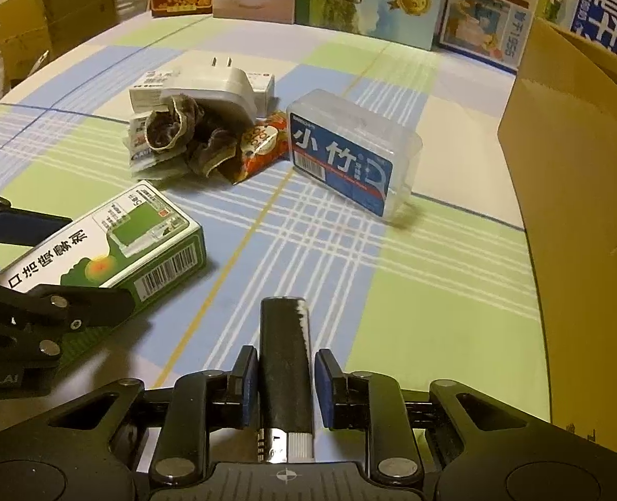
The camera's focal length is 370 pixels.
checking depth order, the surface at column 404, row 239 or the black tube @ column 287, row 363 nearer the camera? the black tube @ column 287, row 363
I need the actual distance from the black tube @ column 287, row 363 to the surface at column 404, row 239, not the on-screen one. 12.2 cm
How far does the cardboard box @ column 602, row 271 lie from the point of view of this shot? 14.1 cm
